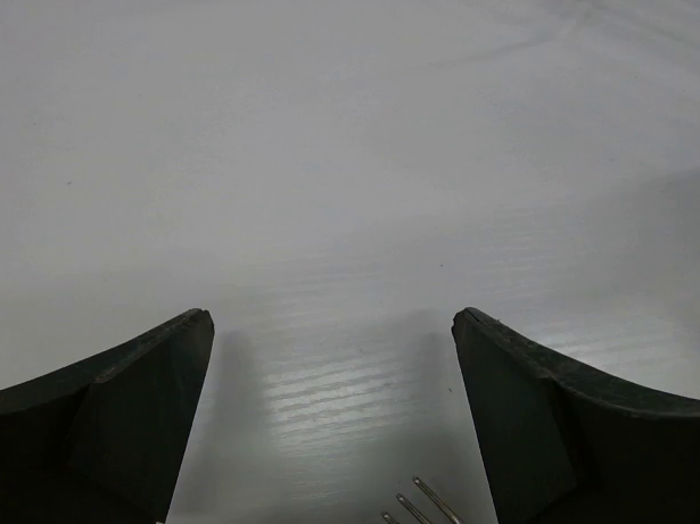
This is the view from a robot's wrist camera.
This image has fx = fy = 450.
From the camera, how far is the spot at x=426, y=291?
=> 166 millimetres
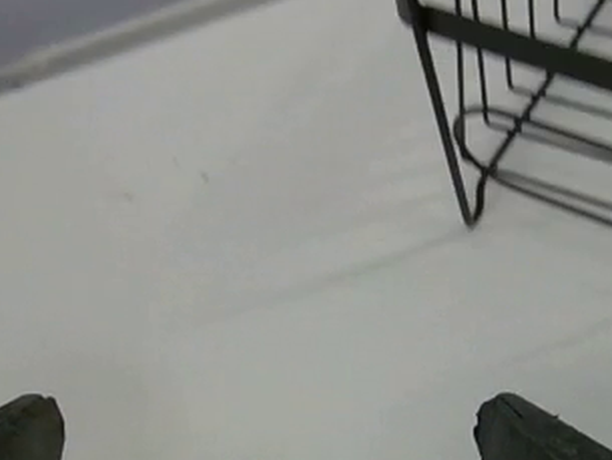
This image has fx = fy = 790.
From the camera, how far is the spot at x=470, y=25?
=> 278 millimetres
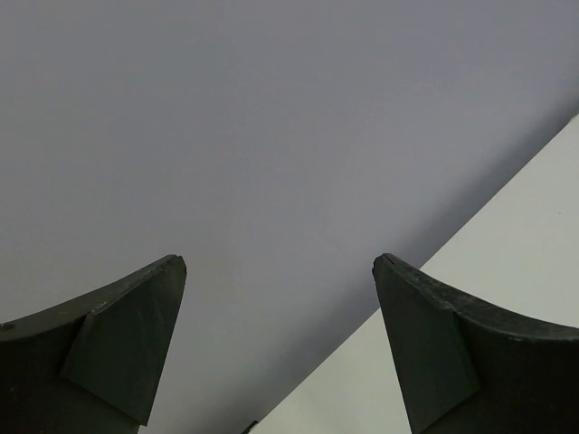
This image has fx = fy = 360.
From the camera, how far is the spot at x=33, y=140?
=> 209 millimetres
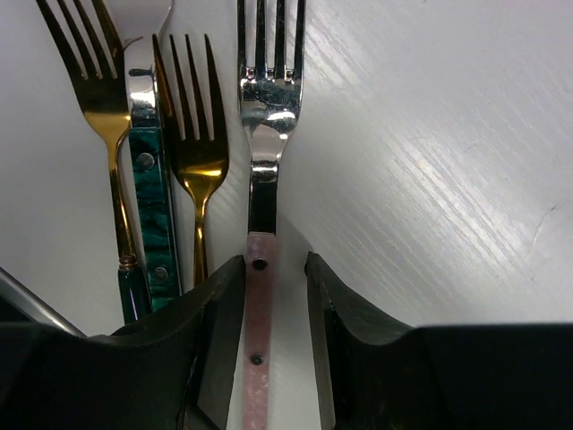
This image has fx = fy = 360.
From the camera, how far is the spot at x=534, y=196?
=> 140 millimetres
